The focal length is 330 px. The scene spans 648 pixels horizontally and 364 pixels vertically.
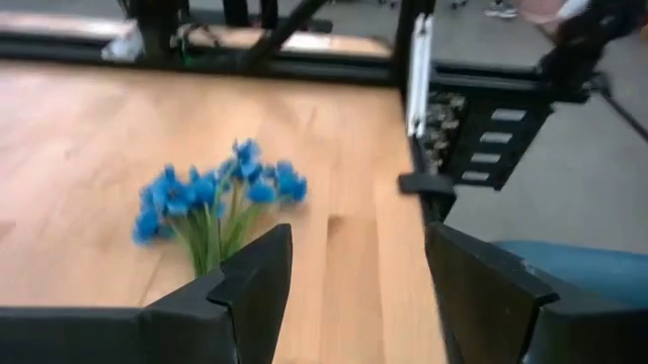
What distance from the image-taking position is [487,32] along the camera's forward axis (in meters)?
3.102

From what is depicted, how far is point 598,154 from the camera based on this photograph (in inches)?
74.35

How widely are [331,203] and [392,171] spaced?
3.47 inches

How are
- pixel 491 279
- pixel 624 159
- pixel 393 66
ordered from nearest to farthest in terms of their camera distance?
pixel 491 279
pixel 393 66
pixel 624 159

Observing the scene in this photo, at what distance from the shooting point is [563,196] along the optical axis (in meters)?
1.627

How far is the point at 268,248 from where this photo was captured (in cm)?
8.5

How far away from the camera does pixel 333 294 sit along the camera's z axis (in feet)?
0.883

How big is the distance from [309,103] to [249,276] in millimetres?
428

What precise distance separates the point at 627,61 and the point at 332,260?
12.397ft

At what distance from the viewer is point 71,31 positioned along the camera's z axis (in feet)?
1.910

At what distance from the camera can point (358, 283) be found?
0.911 feet

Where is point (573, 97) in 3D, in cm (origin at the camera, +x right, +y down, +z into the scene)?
(38.0, -13.5, 49.9)

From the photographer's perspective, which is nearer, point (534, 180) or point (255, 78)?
point (255, 78)

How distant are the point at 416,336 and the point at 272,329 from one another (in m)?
0.198

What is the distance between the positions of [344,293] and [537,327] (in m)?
0.225

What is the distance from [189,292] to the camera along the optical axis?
6.3 cm

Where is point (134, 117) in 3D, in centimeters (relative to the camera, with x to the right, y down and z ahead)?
(-25.4, -8.9, 42.9)

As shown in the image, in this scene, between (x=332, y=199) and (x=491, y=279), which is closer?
(x=491, y=279)

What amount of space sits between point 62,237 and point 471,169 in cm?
59.3

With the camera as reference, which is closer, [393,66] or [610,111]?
[393,66]

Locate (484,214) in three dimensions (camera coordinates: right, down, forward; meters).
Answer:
(0.731, 0.137, 1.515)

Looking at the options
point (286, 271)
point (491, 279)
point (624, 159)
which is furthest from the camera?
point (624, 159)

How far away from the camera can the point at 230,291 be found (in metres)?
0.063
